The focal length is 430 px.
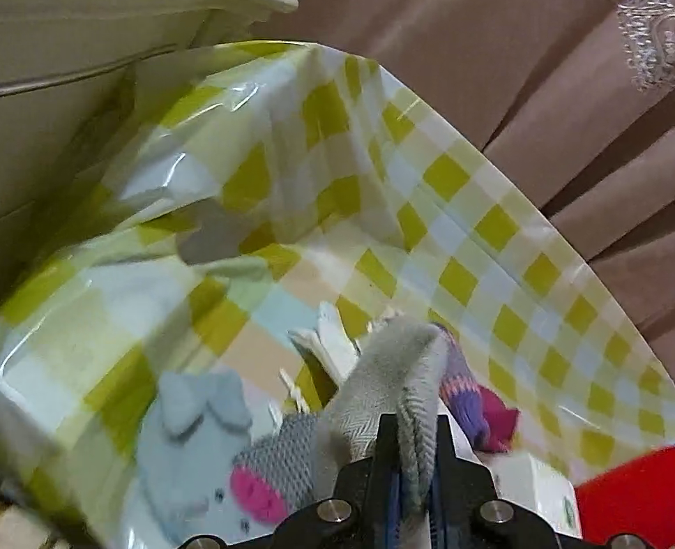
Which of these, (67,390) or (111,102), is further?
(111,102)

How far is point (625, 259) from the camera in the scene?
603mm

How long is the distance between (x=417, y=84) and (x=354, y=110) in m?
0.218

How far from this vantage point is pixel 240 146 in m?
0.299

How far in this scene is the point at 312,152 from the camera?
0.387m

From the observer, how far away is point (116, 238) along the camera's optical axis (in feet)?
0.828

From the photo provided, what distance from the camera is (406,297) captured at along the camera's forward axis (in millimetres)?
522

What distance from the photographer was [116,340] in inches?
8.64

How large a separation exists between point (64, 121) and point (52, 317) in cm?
14.3

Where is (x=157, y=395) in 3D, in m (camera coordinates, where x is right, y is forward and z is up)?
(-0.110, 0.235, -0.069)

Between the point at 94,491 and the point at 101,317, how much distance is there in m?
0.095

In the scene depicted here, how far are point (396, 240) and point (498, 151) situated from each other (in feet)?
0.759

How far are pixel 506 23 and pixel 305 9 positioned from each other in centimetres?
29.4

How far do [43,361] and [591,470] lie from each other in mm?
678

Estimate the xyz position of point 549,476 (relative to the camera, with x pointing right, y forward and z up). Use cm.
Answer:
(12.9, 22.1, -12.5)

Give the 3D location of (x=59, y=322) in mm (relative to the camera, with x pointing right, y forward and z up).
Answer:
(-154, 200, -22)

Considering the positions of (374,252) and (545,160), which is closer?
(374,252)

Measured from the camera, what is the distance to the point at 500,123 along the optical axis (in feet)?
1.962

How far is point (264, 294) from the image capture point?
369 mm

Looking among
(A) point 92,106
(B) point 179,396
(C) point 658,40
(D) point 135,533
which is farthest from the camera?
(C) point 658,40

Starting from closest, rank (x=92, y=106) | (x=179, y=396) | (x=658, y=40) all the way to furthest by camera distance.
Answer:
(x=179, y=396)
(x=92, y=106)
(x=658, y=40)

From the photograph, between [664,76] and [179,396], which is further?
[664,76]

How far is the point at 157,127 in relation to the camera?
26.7 centimetres
